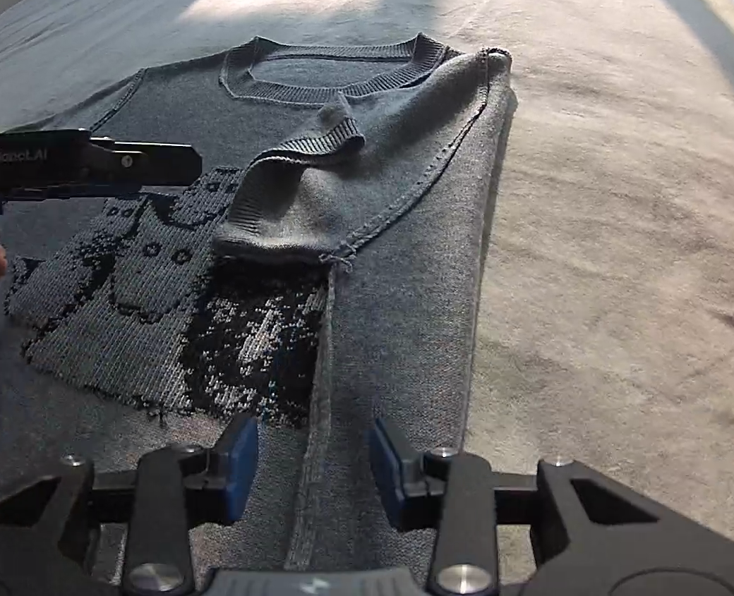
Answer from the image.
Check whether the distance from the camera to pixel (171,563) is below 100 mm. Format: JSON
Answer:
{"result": true}
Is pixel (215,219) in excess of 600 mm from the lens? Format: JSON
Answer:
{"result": false}
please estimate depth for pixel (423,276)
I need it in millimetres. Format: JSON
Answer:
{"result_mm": 234}
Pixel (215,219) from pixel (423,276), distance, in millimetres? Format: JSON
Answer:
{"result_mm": 135}
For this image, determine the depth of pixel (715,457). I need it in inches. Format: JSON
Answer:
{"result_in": 6.9}
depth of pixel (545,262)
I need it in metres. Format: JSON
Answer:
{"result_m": 0.252}
